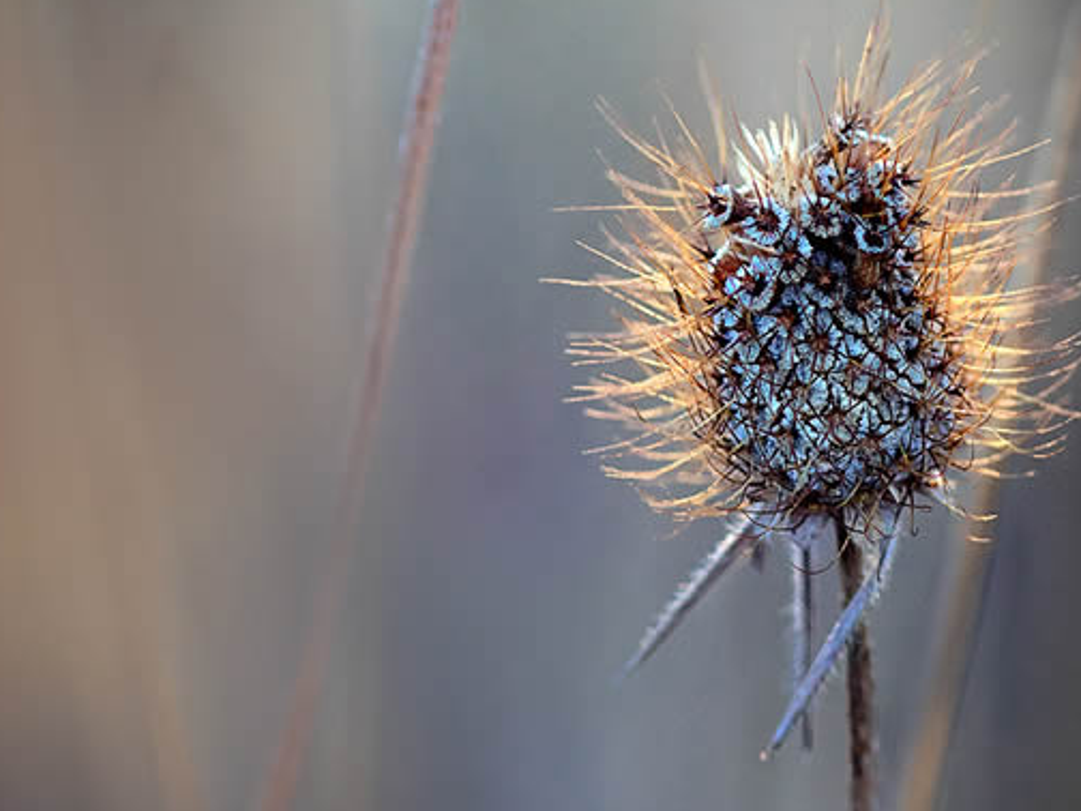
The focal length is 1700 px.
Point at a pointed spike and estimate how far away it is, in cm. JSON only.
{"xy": [835, 642], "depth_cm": 5.0}
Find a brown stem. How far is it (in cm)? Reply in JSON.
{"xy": [1032, 271], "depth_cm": 6.3}
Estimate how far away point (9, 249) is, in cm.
6.4
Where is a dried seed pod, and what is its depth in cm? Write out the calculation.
Pixel: (822, 327)
Opposite edges: (648, 653), (957, 86)
Apparent span = √((957 − 648)² + (653 − 86)²) = 646 px
Real span ≈ 2.1 cm
Distance = focal length × real span / apparent span = 1700 × 2.1 / 646 = 5.5 cm
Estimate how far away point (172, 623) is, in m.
0.07
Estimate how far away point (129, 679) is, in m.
0.07
